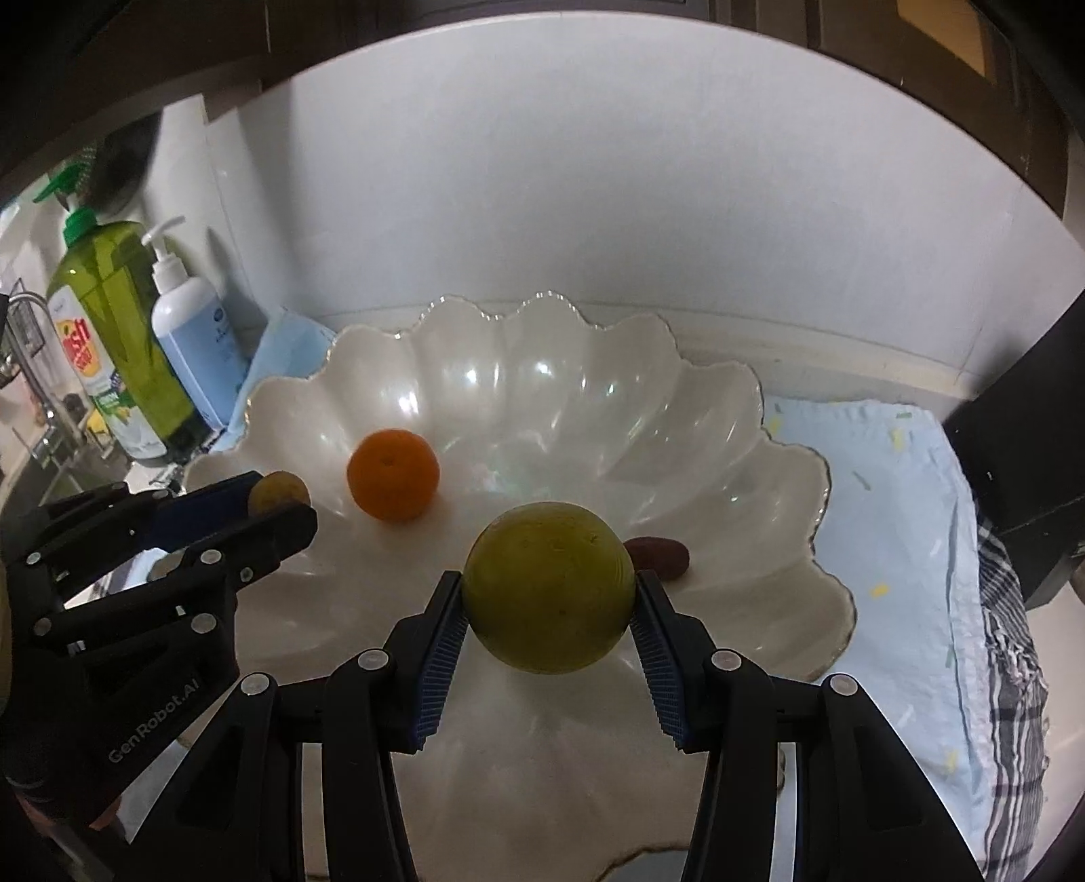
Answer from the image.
Prompt: A robot reported the large yellow-green fruit at (x=548, y=577) as the less distant object compared with the orange at (x=393, y=473). Was that report accurate?
Response: Yes.

Prompt: Would the large yellow-green fruit at (x=548, y=577) need a longer hook than the orange at (x=393, y=473) to pull it in to the camera?
Response: No.

